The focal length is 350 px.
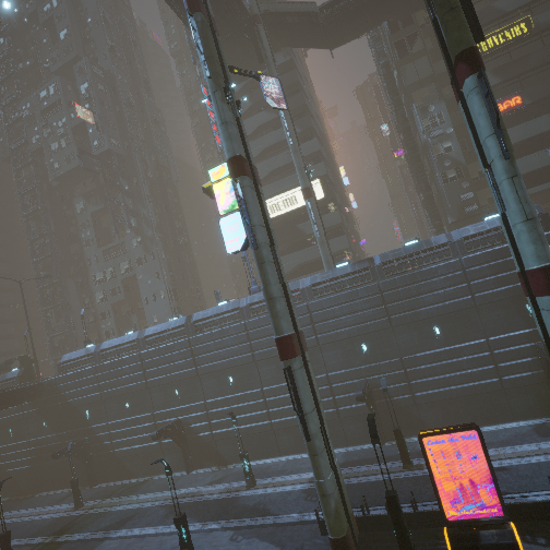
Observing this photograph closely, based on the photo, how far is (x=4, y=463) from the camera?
135ft

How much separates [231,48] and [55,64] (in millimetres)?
37715

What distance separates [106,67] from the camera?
57.1m

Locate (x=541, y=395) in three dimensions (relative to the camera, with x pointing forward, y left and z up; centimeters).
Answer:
(2277, -1815, -822)

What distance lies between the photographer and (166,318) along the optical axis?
5113cm

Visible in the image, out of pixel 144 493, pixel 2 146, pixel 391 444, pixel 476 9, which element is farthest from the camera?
pixel 2 146

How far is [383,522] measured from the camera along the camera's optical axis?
16068 mm

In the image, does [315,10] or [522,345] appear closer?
[522,345]

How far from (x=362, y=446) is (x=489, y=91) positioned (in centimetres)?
2430

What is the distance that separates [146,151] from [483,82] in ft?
189

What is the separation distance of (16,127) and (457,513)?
81.4 meters

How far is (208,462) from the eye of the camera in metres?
31.8

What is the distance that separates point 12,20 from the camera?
209 ft

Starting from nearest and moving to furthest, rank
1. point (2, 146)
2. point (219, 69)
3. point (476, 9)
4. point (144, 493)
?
1. point (219, 69)
2. point (144, 493)
3. point (476, 9)
4. point (2, 146)

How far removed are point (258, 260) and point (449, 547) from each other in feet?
46.4

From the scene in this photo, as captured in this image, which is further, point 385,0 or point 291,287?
point 385,0

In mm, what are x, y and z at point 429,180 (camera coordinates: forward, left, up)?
(40167, -17946, 10822)

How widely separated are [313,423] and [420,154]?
33650 millimetres

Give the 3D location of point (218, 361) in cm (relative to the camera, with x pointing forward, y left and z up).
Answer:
(3165, 503, -795)

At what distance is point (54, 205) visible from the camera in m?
58.9

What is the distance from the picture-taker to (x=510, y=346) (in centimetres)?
2359

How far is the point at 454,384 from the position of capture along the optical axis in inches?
967

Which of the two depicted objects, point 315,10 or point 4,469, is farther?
point 4,469
